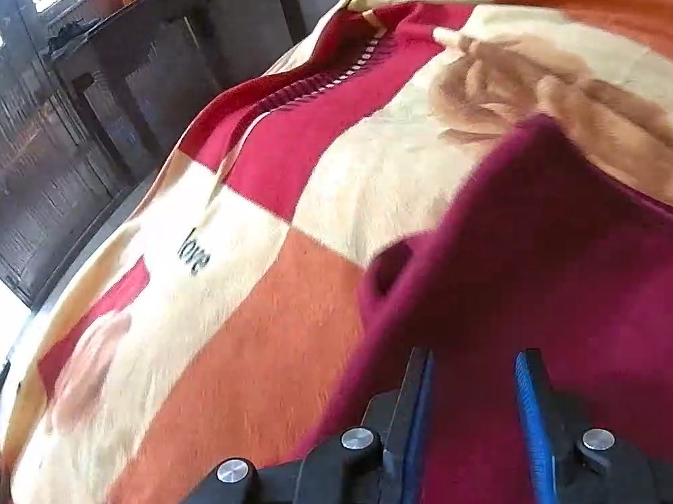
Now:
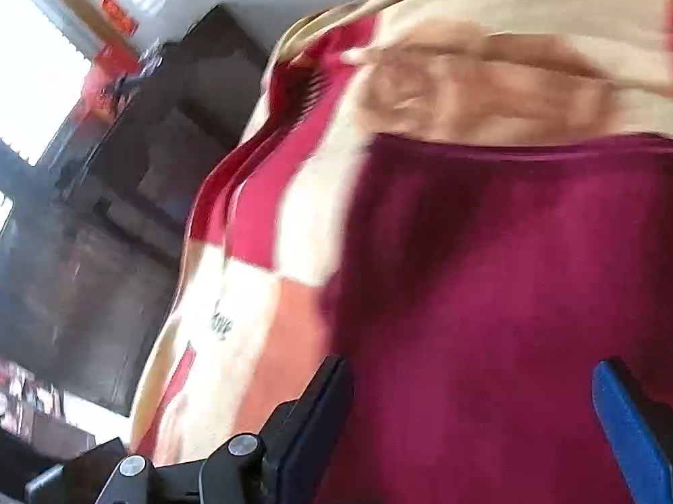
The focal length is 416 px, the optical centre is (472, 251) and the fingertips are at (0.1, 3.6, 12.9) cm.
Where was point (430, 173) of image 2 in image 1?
[574, 188]
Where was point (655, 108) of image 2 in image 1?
out of view
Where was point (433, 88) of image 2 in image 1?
[528, 102]
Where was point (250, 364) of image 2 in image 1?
[221, 310]
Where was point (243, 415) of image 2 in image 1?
[200, 364]
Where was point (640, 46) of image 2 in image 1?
out of view
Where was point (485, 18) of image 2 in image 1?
[592, 60]
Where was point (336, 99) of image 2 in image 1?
[408, 70]
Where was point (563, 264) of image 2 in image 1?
out of view
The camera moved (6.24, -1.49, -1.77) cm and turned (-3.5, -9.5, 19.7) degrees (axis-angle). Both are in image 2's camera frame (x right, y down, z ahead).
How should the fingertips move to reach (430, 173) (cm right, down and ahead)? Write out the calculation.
In image 1: (574, 188)
Lens distortion: small
Corrected for the turn = (574, 188) rotated by (3.5, 9.5, -19.7) degrees = (617, 113)
Disparity in x = 617 − 430 = 187 px
Pixels from centre = 617 − 472 = 145 px
Depth = (focal length × move right − pixels from centre × move ahead) ÷ disparity = (416 × 6.24 − 145 × (-1.77)) ÷ 187 = (2595.84 − (-256.65)) ÷ 187 = 2852.49 ÷ 187 = 15.3 cm
Right of the camera = (x − centre x) × depth ÷ focal length = (430 − 472) × 15.3 ÷ 416 = -1.5 cm
Down from the camera = (y − centre y) × depth ÷ focal length = (173 − 251) × 15.3 ÷ 416 = -2.9 cm
Offset = (right, down, depth) − fingertips = (-1.5, -2.9, 15.3) − (0.1, 3.6, 12.9) = (-1.6, -6.5, 2.4) cm
Is that point where the fingertips would close? no
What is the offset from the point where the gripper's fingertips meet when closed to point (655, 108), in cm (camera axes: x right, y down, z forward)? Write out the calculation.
In image 1: out of view, so can't triangulate
Depth by eye ≈ 17.2 cm
Right of the camera ≈ 8.5 cm
Down from the camera ≈ -6.6 cm
Offset = (right, down, depth) − fingertips = (8.5, -6.6, 17.2) − (0.1, 3.6, 12.9) = (8.4, -10.2, 4.3) cm
Is that point where the fingertips would close? no
